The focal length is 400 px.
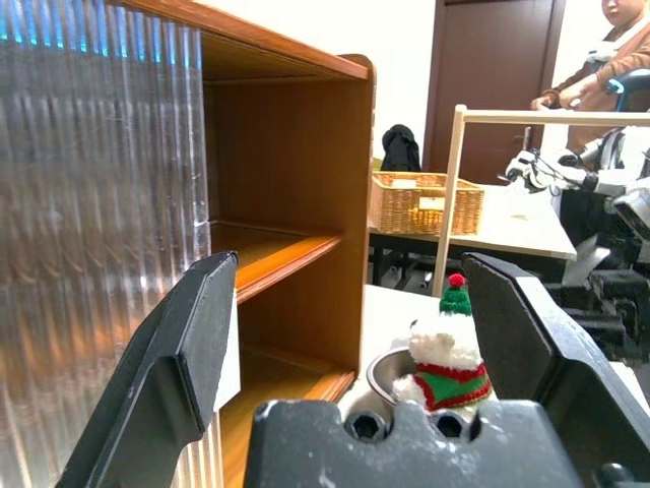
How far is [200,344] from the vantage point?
3.18 inches

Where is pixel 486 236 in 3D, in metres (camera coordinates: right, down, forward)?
(0.435, -0.022, 1.079)

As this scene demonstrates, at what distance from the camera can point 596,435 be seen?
0.07 metres

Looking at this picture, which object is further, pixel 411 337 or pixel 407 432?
pixel 411 337

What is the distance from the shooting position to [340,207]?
459 millimetres

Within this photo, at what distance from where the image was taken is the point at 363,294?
48.2 cm

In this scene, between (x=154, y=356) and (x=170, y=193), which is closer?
(x=154, y=356)

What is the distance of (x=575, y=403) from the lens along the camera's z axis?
0.233 ft

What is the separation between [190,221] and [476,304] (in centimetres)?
15.4

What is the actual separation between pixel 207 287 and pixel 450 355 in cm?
35.4

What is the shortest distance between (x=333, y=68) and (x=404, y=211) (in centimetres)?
88.4

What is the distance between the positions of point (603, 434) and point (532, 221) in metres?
1.32

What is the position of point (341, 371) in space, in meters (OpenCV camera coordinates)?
(0.022, 0.159, 0.502)

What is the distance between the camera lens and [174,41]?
19.2 cm

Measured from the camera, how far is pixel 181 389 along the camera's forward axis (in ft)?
0.24

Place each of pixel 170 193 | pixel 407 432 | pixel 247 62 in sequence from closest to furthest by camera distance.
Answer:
pixel 407 432, pixel 170 193, pixel 247 62

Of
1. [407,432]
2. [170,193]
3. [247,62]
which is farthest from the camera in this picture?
[247,62]

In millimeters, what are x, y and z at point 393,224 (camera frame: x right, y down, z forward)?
(208, -61, 1219)

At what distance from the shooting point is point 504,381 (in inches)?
3.50

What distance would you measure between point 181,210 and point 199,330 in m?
0.14

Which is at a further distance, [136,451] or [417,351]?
[417,351]

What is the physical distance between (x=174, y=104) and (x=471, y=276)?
16.2 centimetres

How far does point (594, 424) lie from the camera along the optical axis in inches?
2.65
